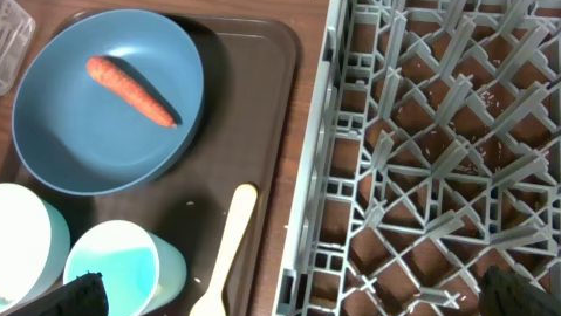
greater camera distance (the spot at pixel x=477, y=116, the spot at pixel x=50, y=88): spot at pixel x=50, y=88
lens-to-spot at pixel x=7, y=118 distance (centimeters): 44.6
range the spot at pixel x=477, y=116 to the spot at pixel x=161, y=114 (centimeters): 31.4
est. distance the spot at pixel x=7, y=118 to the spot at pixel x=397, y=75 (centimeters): 43.7
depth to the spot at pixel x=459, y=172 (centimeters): 34.2
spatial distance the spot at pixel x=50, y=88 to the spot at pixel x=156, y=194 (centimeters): 17.2
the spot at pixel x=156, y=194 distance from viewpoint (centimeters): 38.7
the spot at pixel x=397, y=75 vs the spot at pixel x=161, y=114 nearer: spot at pixel x=397, y=75
